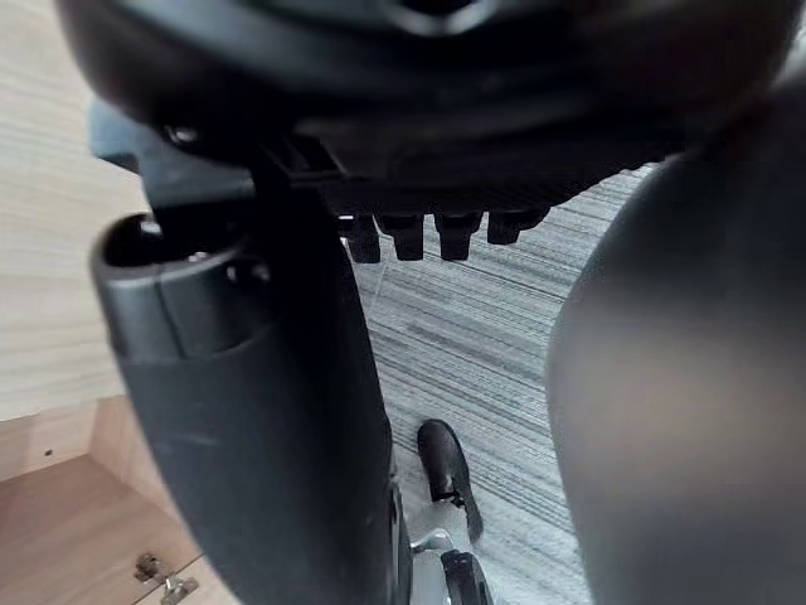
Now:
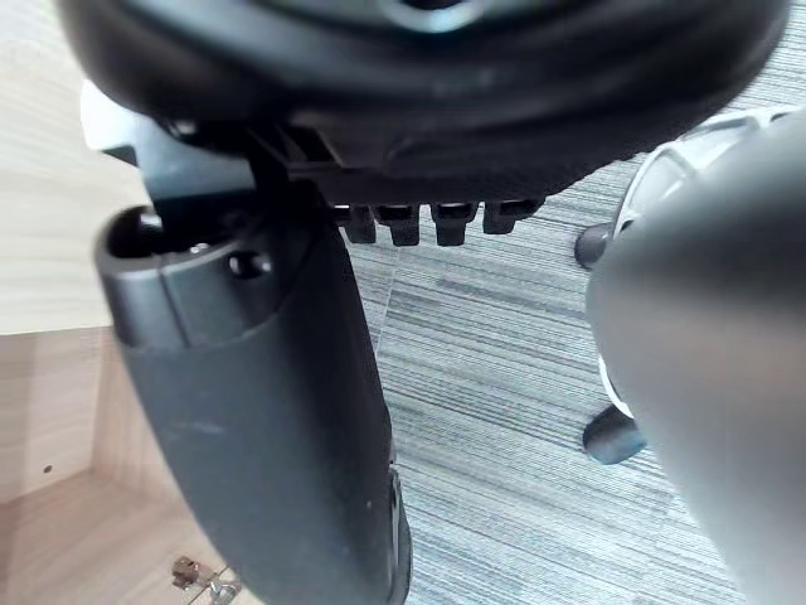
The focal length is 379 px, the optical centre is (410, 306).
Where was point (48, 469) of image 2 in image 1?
[49, 452]
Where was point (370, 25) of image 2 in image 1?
on the gripper
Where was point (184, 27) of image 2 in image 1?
on the gripper
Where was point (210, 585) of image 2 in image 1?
[166, 582]
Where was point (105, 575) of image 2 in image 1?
[78, 557]
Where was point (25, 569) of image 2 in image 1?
[12, 540]
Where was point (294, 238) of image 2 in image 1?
on the gripper
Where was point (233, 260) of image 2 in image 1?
on the gripper
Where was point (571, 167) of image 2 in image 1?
on the gripper
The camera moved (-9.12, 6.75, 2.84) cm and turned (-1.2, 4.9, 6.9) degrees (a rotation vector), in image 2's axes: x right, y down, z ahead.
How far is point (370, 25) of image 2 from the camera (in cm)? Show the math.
Same point in image 1: it moves with the camera, so can't triangulate
Depth ~ 3.7 cm
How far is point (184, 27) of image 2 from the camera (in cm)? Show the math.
Same point in image 1: it moves with the camera, so can't triangulate
Depth ~ 3.6 cm
